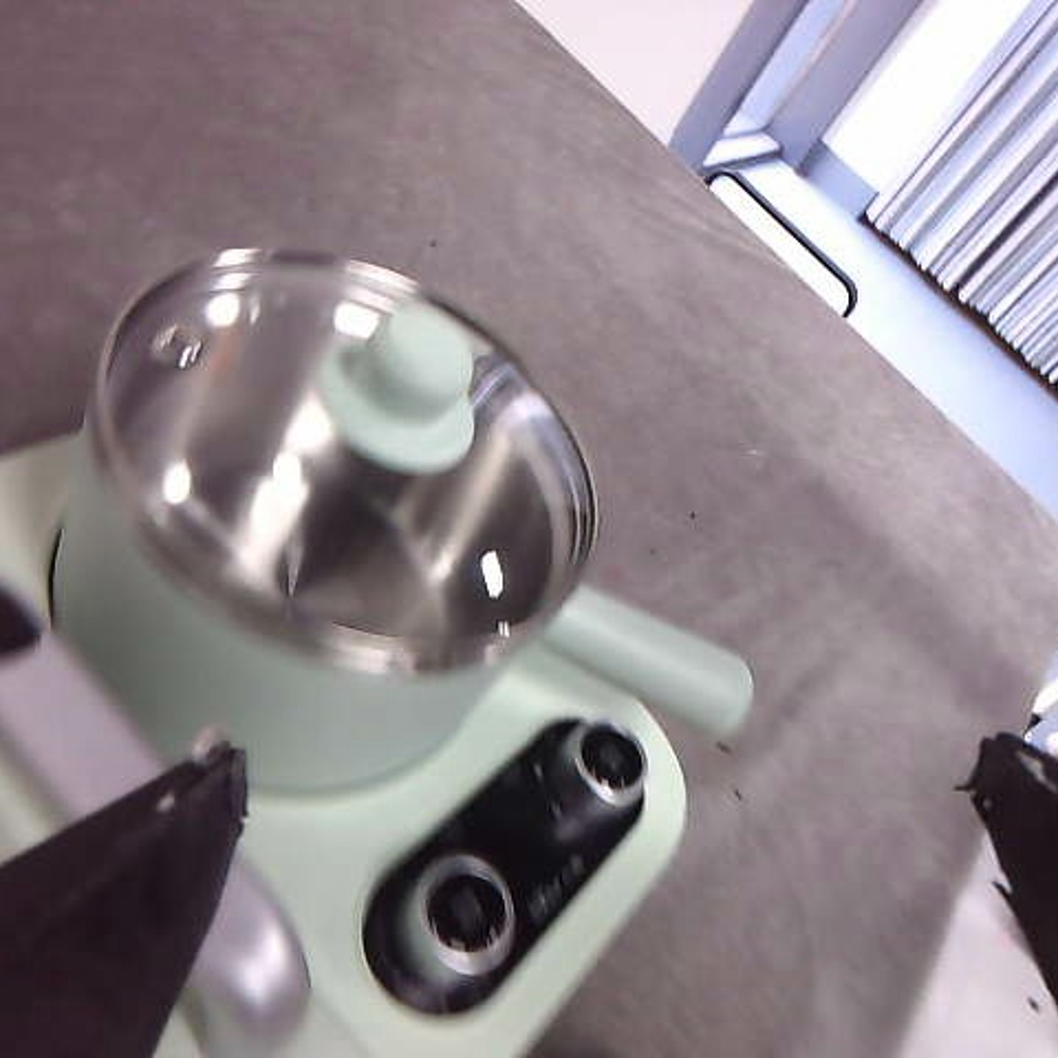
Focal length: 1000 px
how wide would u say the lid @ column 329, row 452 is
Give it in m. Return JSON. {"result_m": 0.152}
